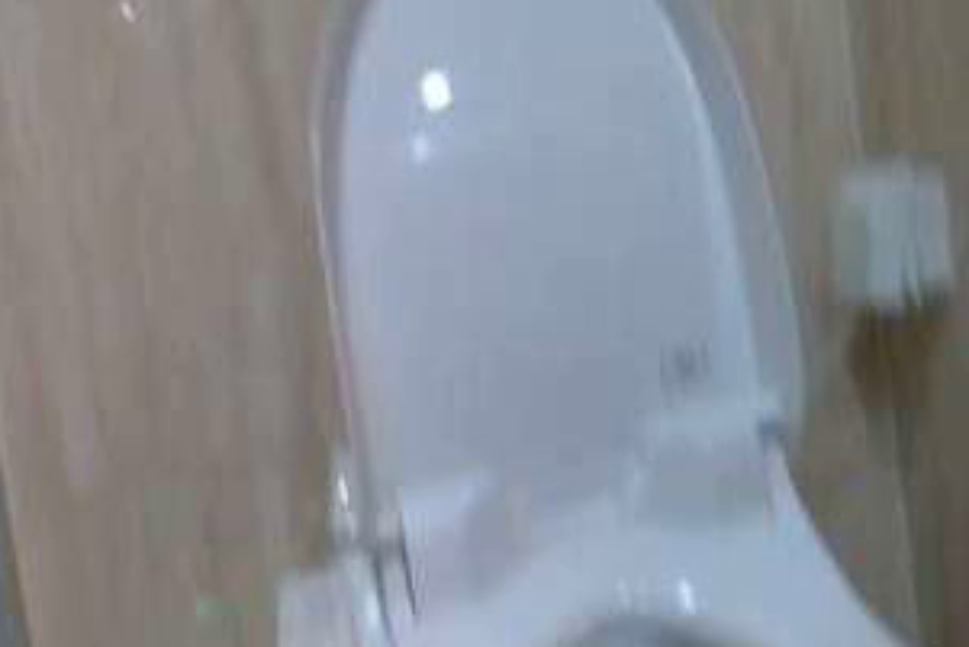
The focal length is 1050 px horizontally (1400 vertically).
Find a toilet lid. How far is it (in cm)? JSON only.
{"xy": [555, 259], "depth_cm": 94.3}
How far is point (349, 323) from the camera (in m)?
0.877
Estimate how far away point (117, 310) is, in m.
1.183
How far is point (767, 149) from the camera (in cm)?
124.6
